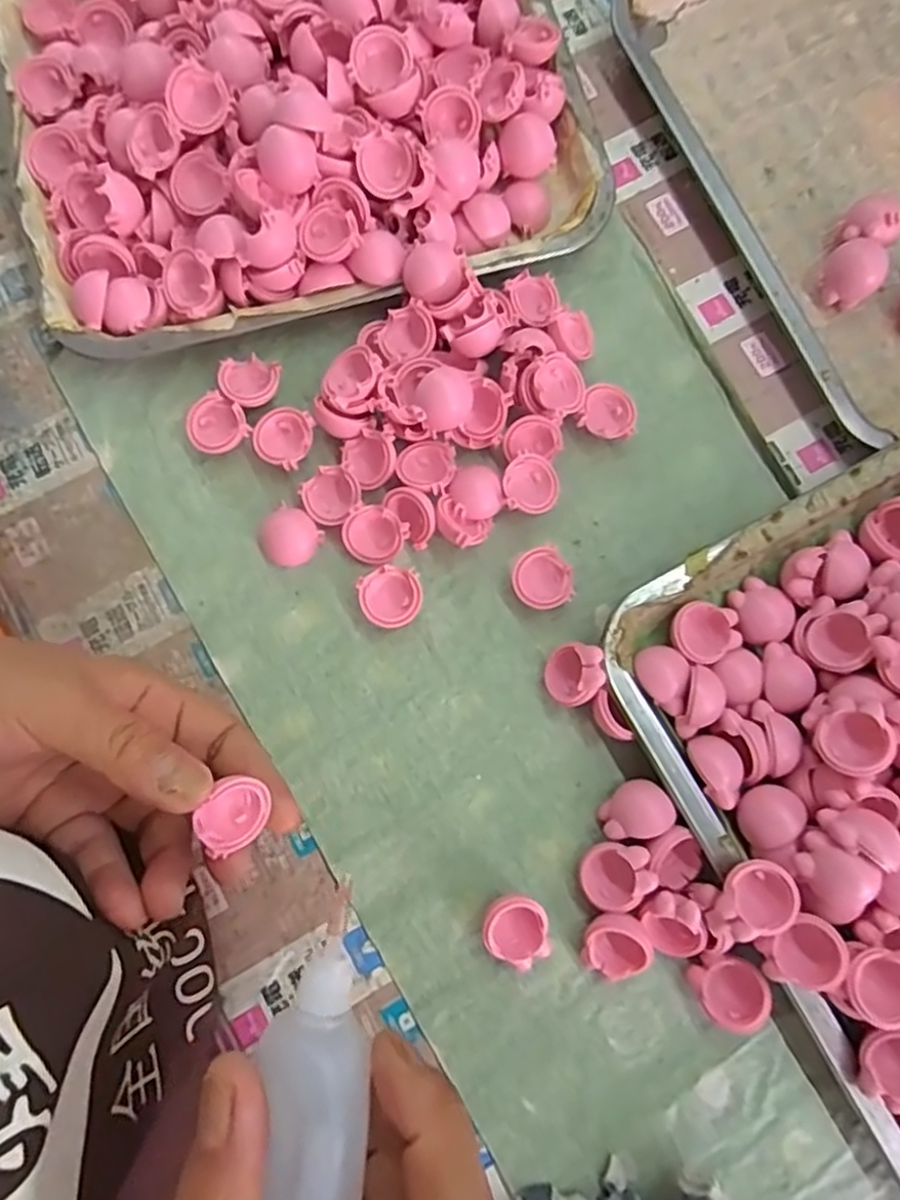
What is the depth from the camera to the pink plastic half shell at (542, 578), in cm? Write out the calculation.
Edges: (542, 545), (542, 612)
Physical size across the view ≈ 3.3 cm
Apparent size = 612 − 545 = 67 px
Focal length ≈ 710 px
Distance from the camera = focal length × physical size / apparent size = 710 × 3.3 / 67 = 35.0 cm
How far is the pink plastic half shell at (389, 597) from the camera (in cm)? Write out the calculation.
Edges: (356, 597), (423, 597)
Physical size across the view ≈ 3.3 cm
Apparent size = 423 − 356 = 67 px
Distance from the camera = focal length × physical size / apparent size = 710 × 3.3 / 67 = 35.0 cm
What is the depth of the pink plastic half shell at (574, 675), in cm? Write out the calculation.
Edges: (574, 642), (574, 708)
Physical size across the view ≈ 3.1 cm
Apparent size = 708 − 642 = 66 px
Distance from the camera = focal length × physical size / apparent size = 710 × 3.1 / 66 = 33.3 cm
